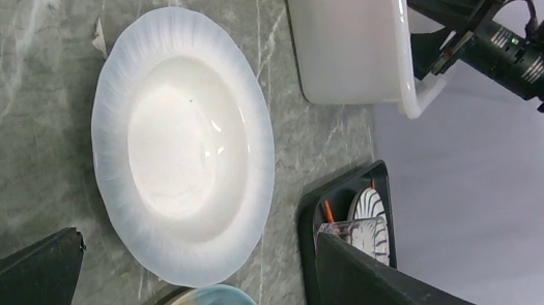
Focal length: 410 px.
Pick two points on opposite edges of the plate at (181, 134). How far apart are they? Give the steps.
True size: about 17.5 cm
Edge pixels: (171, 7), (195, 286)
Apparent size = sqrt((195 - 171)^2 + (286 - 7)^2) = 280 px
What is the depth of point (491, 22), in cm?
49.8
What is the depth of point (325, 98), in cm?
47.1
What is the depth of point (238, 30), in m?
0.379
